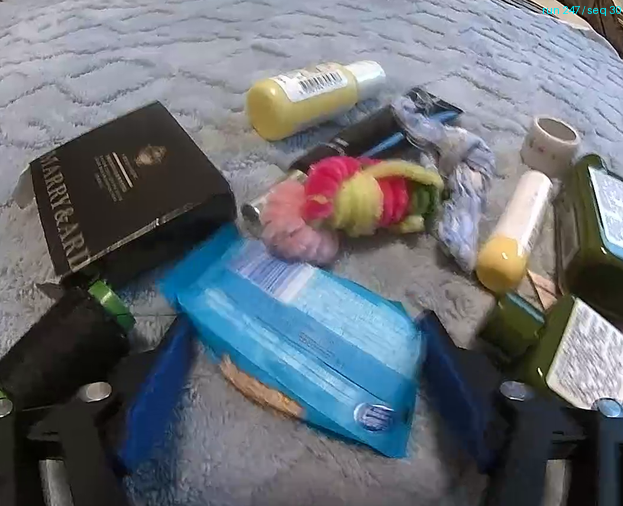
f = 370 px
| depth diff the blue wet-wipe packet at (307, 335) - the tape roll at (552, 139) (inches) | -2.2 |
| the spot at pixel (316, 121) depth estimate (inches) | 6.7 |
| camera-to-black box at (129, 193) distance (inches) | 4.6 |
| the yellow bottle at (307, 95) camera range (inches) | 6.2 |
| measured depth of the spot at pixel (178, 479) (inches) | 3.3 |
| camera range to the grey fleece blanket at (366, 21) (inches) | 11.1 |
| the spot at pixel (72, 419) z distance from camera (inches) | 2.4 |
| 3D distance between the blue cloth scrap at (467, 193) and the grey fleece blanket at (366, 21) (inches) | 9.2 |
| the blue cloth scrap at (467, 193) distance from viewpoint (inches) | 5.5 |
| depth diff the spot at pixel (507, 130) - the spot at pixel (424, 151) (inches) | 1.6 |
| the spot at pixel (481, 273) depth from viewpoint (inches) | 5.0 |
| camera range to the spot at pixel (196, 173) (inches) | 5.0 |
